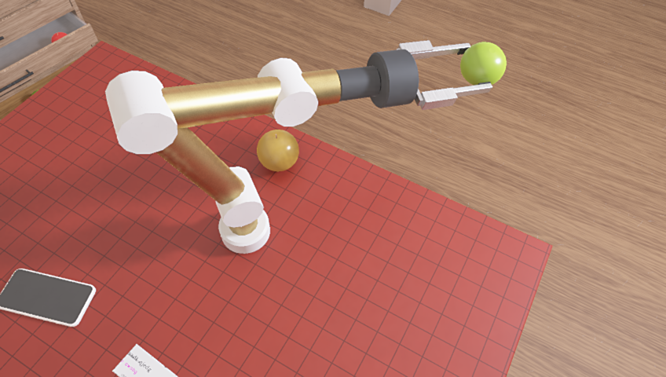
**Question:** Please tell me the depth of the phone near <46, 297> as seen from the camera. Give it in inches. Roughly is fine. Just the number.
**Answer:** 31

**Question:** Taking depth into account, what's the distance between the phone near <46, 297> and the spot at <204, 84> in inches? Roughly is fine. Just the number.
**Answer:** 18

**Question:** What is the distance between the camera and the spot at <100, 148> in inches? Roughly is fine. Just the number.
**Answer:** 38

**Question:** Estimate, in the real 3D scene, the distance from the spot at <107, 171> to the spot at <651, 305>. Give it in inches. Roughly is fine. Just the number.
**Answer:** 70

